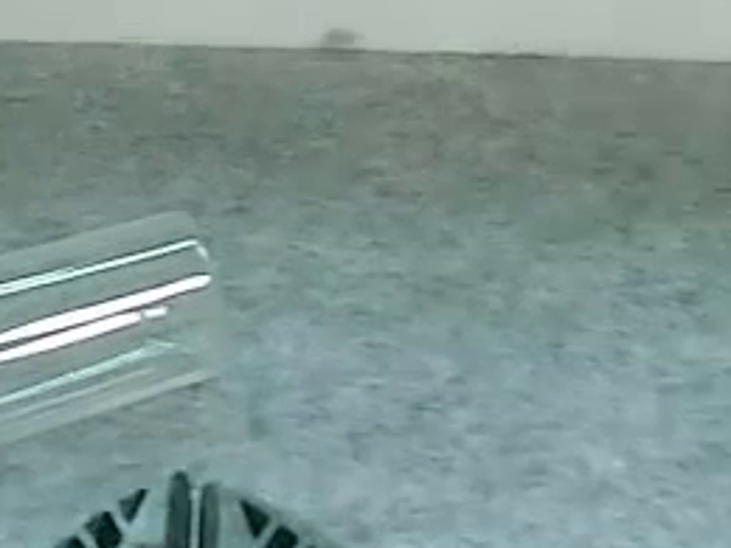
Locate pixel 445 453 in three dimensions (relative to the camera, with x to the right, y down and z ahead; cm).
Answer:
(1.8, 4.0, 28.4)

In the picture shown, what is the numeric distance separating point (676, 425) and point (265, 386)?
0.10 meters

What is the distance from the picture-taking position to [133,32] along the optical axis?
1.431 feet

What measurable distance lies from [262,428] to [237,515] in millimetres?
163

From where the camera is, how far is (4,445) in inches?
10.95

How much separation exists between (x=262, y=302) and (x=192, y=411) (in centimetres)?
4.4

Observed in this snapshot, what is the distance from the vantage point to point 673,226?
0.36 meters

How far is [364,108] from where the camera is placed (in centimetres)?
40.5

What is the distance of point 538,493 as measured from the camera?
0.28 m

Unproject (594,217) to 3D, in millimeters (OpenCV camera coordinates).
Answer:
(64, -16, 361)

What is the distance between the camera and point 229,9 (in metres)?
0.43

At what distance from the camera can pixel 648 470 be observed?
0.28m

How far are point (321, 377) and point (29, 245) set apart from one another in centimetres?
9.4

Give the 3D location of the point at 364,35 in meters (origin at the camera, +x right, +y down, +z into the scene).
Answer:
(-0.001, -0.083, 0.437)

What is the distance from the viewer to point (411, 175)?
37.5 centimetres

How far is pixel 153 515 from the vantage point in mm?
126

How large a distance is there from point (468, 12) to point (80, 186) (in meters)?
0.15
